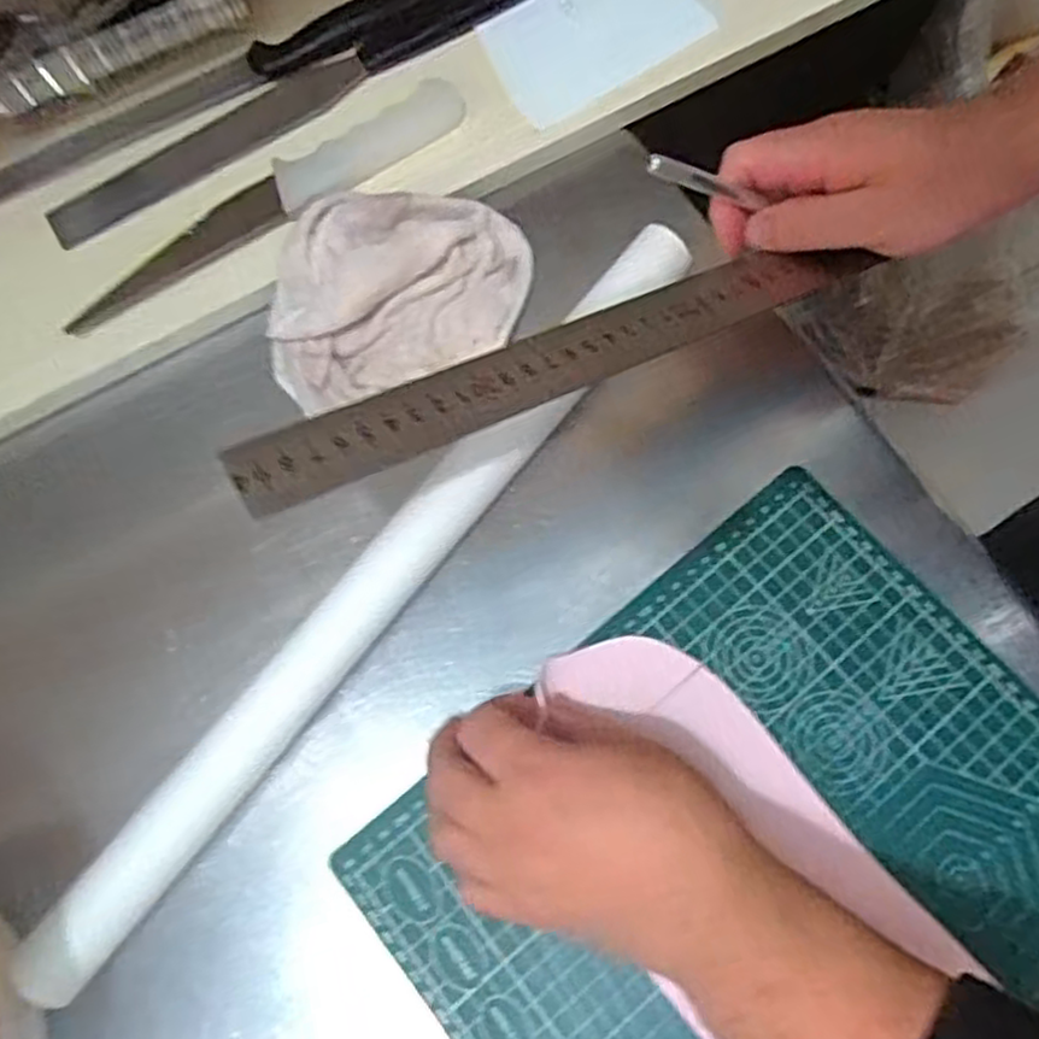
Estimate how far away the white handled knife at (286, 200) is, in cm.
46.5
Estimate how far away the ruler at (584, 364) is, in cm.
33.4
